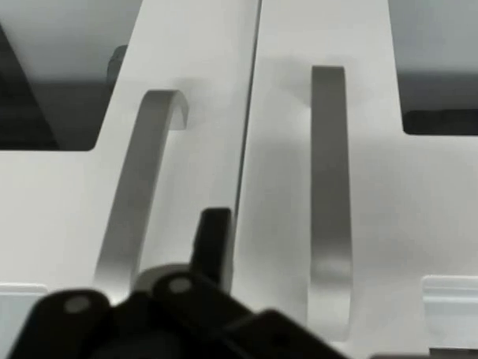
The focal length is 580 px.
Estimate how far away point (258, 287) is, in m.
0.198
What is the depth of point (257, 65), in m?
0.268
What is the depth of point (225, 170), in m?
0.238
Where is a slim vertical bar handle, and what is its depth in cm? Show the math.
Location: (328, 304)
Edge pixels: (310, 203), (349, 203)
Apparent size = 349 − 310 = 39 px
True size ≈ 1.2 cm
Depth = focal length × true size ÷ apparent size = 580 × 1.2 ÷ 39 = 17.8 cm
